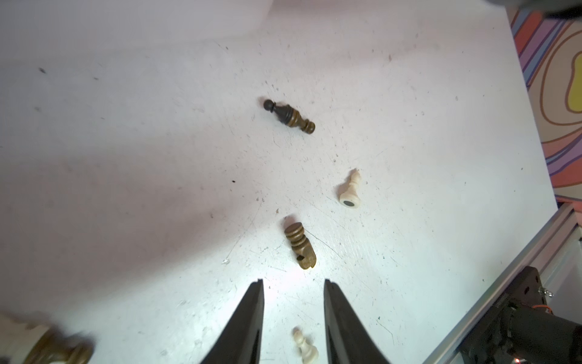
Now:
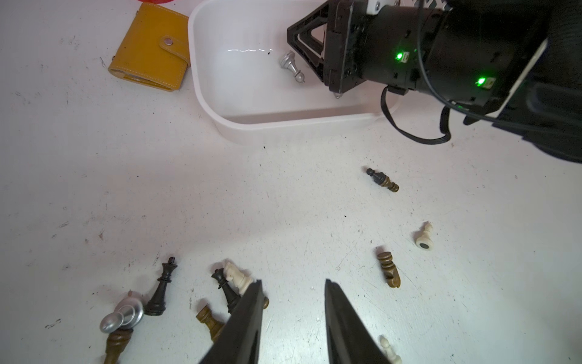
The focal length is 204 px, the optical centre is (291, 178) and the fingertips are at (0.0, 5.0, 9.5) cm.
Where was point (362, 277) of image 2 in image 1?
[264, 263]
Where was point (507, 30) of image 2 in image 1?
out of view
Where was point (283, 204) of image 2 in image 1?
[108, 179]
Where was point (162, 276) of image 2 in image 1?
out of view
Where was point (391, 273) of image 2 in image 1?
[301, 253]
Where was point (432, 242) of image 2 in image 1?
[358, 198]
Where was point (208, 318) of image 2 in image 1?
out of view
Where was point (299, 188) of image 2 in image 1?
[140, 146]
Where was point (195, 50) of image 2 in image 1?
out of view
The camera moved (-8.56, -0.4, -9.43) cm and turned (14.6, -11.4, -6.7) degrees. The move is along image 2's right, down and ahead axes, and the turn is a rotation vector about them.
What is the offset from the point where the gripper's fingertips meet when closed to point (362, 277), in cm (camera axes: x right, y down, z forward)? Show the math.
Match in image 1: (264, 263)
Lens distortion: small
Without the rotation = (264, 263) rotated by (-14.6, 11.4, 6.7) degrees = (289, 329)
Disparity in x = 289 − 362 = -73 px
Pixels from centre = 289 − 291 = -2 px
Depth = (focal length × move right − pixels from centre × move ahead) / disparity = (204 × (-8.56) − (-2) × (-9.43)) / (-73) = (-1746.24 − 18.86) / (-73) = -1765.1 / (-73) = 24.2 cm
Right of the camera ≈ 8.4 cm
Down from the camera ≈ 10.9 cm
Offset = (right, down, depth) − fingertips = (8.4, 10.9, 24.2) − (0.0, 5.0, 9.5) = (8.4, 5.9, 14.7) cm
Between the fingers? no
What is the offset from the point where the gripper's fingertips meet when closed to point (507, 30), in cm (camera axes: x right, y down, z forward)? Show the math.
Match in image 1: out of view, so can't triangulate
Depth ≈ 13.0 cm
Right of the camera ≈ 13.9 cm
Down from the camera ≈ -8.9 cm
Offset = (right, down, depth) − fingertips = (13.9, -8.9, 13.0) − (0.0, 5.0, 9.5) = (13.9, -13.9, 3.5) cm
Between the fingers? no
